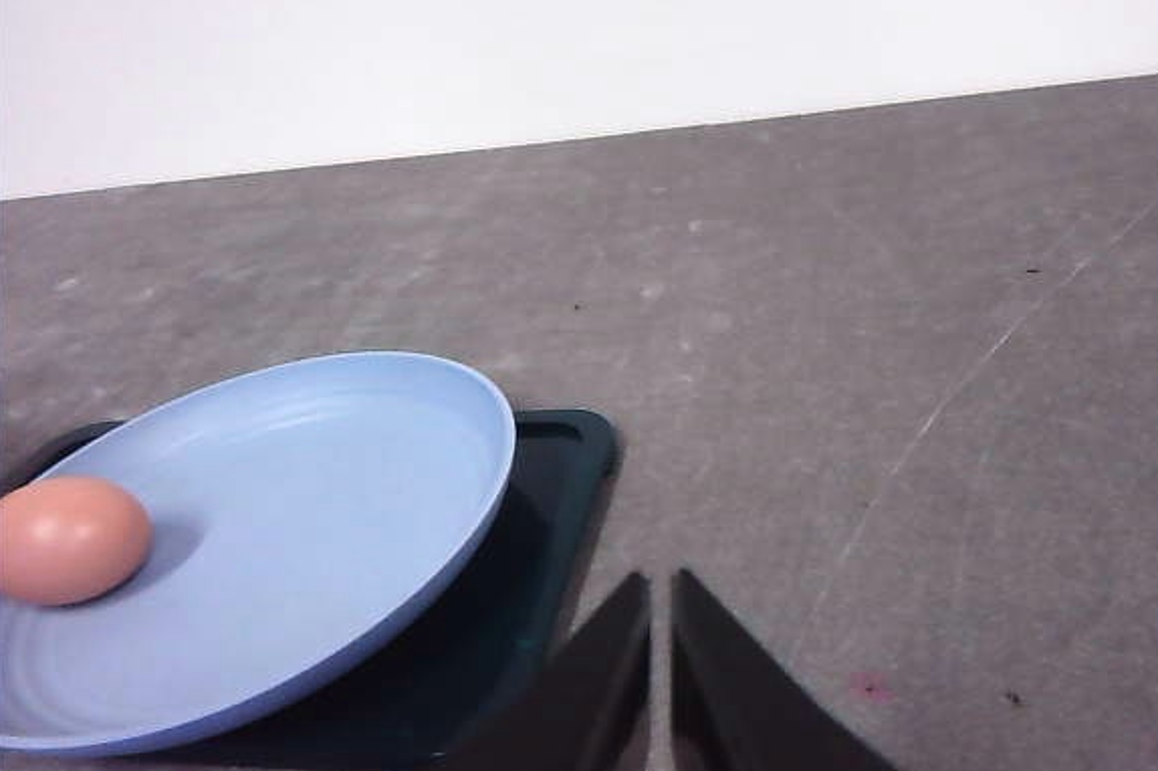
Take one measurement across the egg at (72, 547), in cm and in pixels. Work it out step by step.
True size: about 4.2 cm
Endpoints: (72, 477), (72, 602)
Apparent size = 602 - 477 = 125 px
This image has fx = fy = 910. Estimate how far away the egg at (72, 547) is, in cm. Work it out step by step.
Depth = focal length * true size / apparent size = 910 * 4.2 / 125 = 30.6 cm
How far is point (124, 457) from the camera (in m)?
0.371
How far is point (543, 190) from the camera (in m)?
0.628
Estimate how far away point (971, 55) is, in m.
0.647
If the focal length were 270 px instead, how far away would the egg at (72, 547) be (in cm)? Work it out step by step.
Depth = focal length * true size / apparent size = 270 * 4.2 / 125 = 9.1 cm
